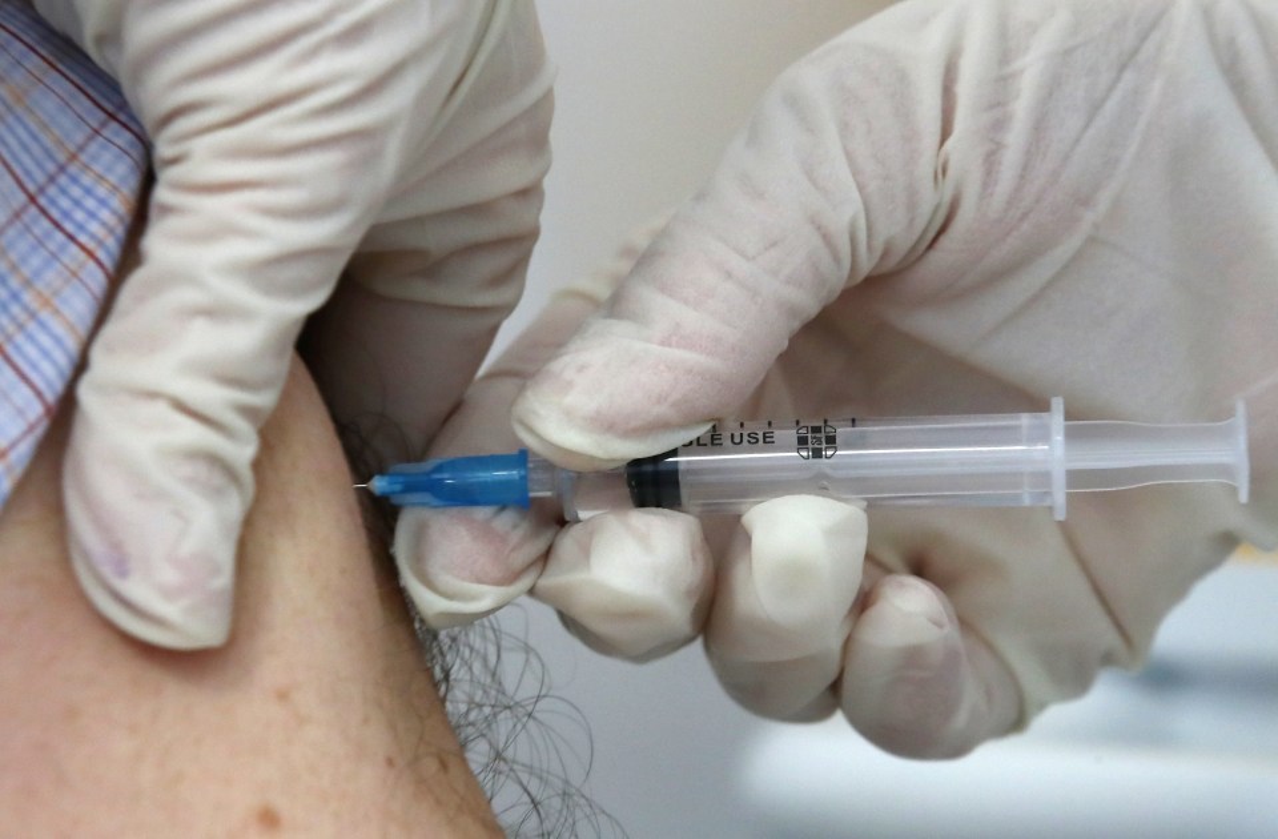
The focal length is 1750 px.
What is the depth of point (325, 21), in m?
0.164
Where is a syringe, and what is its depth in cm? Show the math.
Location: (852, 465)
Edge pixels: (360, 485), (1245, 445)
Size in the image = √((1245 − 360)² + (485 − 445)²) = 886 px
Real size ≈ 9.8 cm
Depth = focal length × real size / size in the image = 1750 × 9.8 / 886 = 19.4 cm
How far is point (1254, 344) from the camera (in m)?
0.209
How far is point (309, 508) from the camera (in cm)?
17.1
